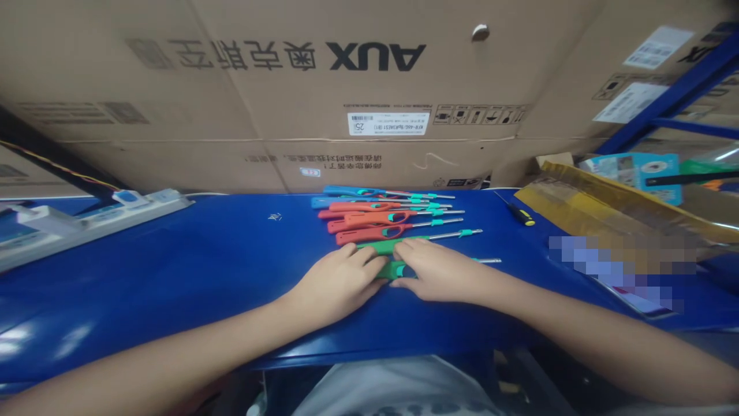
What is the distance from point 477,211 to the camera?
1.381 feet

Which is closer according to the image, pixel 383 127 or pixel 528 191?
pixel 383 127

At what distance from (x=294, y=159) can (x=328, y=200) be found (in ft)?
0.445

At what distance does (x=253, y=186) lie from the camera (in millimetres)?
451

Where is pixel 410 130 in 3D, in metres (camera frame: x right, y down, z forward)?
(0.067, -0.193, 0.349)

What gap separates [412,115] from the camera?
328 mm

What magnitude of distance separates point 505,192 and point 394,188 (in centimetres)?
30.4

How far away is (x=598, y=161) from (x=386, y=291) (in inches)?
21.81

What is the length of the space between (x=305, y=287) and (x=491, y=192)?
513 mm

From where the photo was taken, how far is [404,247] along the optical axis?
266mm

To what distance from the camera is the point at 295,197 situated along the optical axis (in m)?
0.453

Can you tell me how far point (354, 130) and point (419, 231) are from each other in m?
0.281

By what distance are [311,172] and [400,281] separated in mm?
349

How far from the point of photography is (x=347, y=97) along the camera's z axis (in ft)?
0.963

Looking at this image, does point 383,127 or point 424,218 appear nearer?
point 383,127

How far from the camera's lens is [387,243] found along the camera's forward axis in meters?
0.332

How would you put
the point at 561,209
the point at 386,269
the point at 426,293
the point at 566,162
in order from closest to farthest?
the point at 426,293 < the point at 386,269 < the point at 561,209 < the point at 566,162

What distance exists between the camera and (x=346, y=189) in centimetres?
44.6

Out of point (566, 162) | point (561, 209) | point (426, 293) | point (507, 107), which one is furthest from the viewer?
point (566, 162)

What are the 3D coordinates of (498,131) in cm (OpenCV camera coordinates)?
(24.4, -20.1, 36.8)

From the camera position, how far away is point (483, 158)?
0.420 metres

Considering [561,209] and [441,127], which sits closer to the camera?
[441,127]

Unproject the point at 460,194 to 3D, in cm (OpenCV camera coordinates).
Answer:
(22.0, -4.6, 47.7)
